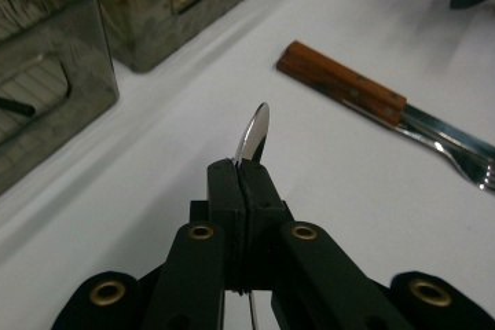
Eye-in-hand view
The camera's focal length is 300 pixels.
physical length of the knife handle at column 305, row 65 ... 3.8 inches
